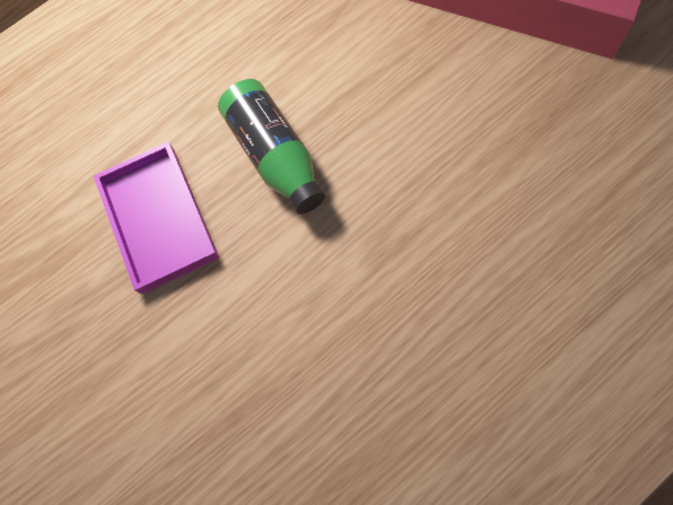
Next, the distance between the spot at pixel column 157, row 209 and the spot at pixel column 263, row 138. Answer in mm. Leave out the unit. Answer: 128
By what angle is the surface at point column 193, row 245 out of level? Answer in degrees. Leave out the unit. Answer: 0
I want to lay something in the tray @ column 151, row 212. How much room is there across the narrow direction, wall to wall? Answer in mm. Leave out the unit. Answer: 70
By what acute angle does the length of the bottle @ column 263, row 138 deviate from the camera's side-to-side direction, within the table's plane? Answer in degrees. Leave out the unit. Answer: 58
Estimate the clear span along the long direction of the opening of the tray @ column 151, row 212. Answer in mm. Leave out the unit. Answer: 117
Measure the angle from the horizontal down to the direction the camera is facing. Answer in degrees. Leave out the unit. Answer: 71
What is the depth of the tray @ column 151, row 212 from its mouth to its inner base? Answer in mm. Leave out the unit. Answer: 12
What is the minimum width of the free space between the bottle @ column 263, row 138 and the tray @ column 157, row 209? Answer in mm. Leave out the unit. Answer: 57
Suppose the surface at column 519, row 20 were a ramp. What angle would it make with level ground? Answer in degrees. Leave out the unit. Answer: 90
